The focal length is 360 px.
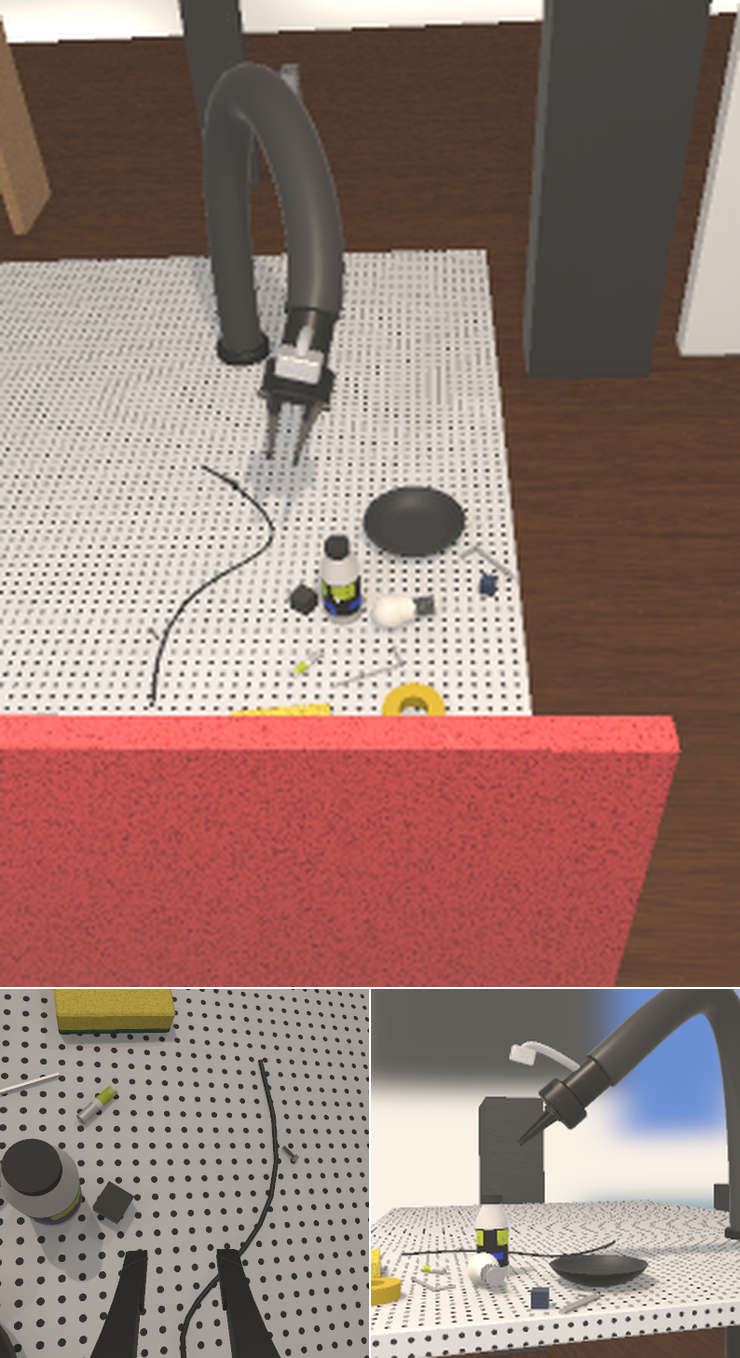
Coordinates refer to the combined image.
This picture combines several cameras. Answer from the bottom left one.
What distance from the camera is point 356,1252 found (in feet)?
1.197

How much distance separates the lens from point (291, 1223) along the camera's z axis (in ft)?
1.162

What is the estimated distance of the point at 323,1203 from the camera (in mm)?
368

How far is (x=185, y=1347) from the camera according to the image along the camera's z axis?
0.299 meters

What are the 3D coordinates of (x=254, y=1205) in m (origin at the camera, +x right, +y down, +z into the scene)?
(0.067, 0.031, 0.348)

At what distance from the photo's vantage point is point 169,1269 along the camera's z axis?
31.5cm

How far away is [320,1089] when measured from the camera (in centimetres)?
39.9

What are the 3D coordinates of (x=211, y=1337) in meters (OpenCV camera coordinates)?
(0.023, 0.142, 0.311)

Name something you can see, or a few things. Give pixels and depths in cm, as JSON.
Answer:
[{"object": "battery", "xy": [97, 1103], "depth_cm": 32.1}, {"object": "bolt", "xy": [291, 1154], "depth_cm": 36.5}, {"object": "cube", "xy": [113, 1203], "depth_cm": 29.1}, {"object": "bottle", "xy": [41, 1182], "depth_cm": 19.1}, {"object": "sponge", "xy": [111, 991], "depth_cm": 32.7}]

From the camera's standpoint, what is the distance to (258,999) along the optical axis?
40.6 centimetres

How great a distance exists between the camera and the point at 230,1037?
0.385m
